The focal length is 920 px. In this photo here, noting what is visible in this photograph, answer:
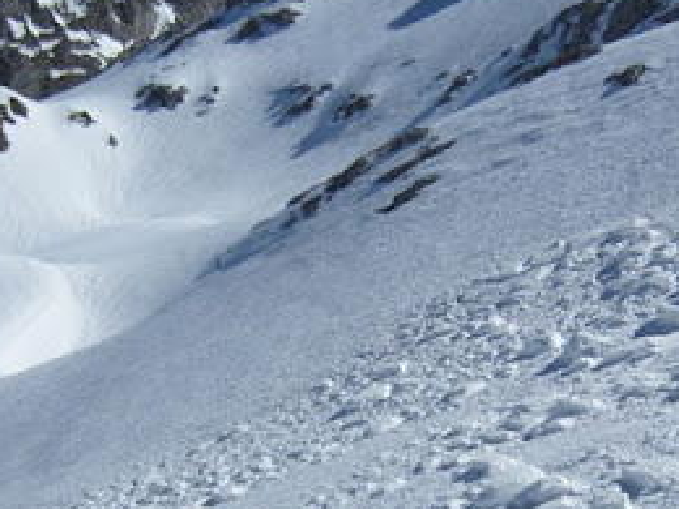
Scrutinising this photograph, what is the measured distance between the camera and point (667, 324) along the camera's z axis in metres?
10.8

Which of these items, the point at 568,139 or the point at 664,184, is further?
the point at 568,139

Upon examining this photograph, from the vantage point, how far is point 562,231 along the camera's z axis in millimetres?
16528

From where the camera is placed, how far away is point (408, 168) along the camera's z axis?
2561 centimetres

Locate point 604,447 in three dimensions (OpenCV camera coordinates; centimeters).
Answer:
(231, 168, 777)

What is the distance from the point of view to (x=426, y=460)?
9176 millimetres

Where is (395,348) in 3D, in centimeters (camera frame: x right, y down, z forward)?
(88, 149, 1431)

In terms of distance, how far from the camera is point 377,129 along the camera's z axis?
2290 inches

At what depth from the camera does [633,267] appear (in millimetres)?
13395

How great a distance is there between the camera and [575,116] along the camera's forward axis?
2286 centimetres

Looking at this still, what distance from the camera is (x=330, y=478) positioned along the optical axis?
9602mm

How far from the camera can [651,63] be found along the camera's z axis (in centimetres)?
2375

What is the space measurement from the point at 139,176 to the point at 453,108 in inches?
898

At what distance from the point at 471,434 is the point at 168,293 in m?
26.5

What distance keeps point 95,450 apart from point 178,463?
297 cm

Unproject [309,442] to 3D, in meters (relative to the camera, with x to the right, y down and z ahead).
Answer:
(-0.38, 2.37, 11.41)

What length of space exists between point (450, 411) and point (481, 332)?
9.37ft

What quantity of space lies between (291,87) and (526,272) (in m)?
57.2

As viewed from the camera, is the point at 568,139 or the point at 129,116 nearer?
the point at 568,139

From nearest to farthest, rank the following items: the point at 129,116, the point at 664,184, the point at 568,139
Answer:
the point at 664,184 < the point at 568,139 < the point at 129,116

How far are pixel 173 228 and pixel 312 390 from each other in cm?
3680

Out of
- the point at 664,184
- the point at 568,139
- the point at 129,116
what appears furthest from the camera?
the point at 129,116
